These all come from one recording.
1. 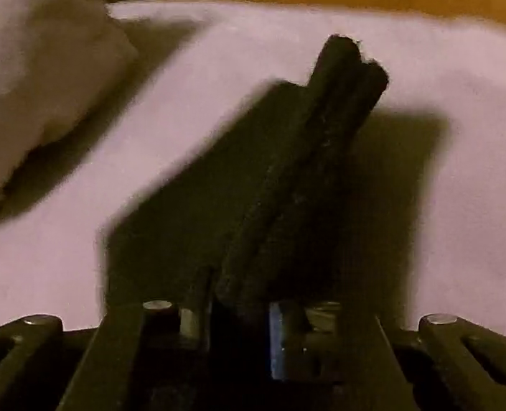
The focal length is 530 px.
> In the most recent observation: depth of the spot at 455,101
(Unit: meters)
Maybe 0.19 m.
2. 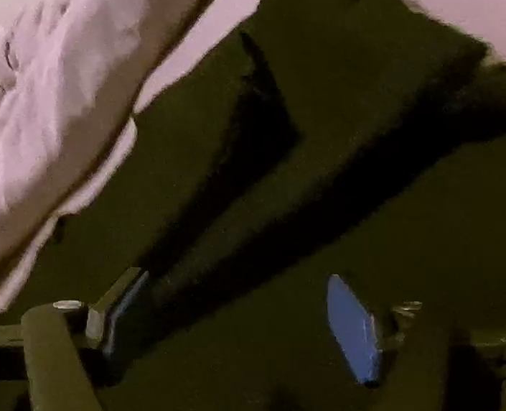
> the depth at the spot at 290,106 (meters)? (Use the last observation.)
Around 0.27 m.
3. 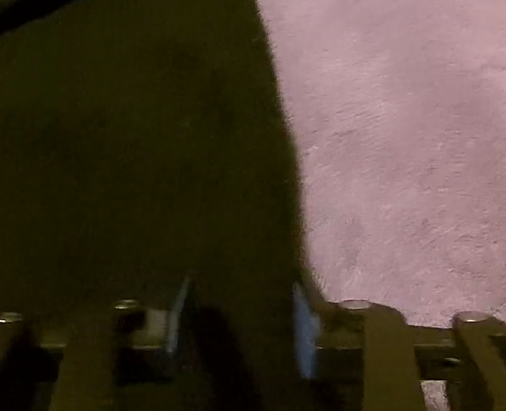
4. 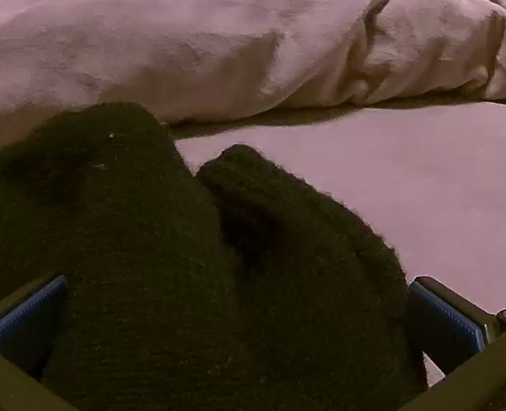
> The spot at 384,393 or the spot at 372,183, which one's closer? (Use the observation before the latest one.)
The spot at 384,393 is the nearer one.
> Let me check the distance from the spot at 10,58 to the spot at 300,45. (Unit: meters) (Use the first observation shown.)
I'd say 0.21 m.
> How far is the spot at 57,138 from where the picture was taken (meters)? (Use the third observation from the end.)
0.56 m from the camera.
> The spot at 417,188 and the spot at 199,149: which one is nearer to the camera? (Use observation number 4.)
It looks like the spot at 417,188 is nearer.
